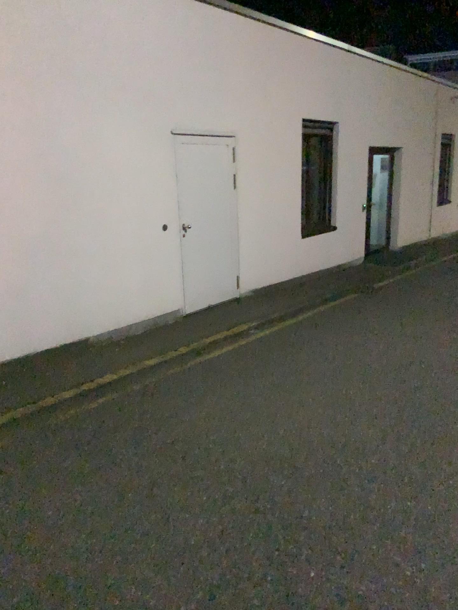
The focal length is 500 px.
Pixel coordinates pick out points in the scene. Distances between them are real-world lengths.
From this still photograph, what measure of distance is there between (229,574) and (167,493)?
0.67 m

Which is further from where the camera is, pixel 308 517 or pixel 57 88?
pixel 57 88

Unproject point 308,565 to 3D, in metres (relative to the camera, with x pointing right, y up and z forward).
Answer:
(0.33, -1.10, 2.08)

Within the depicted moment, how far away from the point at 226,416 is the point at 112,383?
3.94 feet

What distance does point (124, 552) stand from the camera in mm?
2191

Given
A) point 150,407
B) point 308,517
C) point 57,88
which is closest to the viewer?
point 308,517

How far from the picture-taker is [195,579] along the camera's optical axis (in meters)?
2.03

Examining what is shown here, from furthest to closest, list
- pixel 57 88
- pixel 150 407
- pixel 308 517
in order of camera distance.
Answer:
pixel 57 88, pixel 150 407, pixel 308 517

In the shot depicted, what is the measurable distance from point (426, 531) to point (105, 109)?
429 cm

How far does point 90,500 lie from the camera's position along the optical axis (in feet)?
8.50

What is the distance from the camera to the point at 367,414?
3.44 m

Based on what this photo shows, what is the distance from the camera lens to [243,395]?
389 cm

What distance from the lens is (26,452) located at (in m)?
3.12

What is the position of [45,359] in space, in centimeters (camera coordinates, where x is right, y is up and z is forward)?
(-167, -56, 460)

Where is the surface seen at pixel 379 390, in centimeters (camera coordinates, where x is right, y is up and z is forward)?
(115, -70, 384)

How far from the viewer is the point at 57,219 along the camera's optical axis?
4.47m

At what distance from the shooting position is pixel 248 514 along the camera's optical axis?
2424mm

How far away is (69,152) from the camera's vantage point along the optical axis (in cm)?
448

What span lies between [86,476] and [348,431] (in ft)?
5.31

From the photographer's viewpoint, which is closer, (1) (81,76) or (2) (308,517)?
(2) (308,517)

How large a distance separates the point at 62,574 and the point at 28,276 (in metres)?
2.78

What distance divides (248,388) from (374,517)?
5.81ft
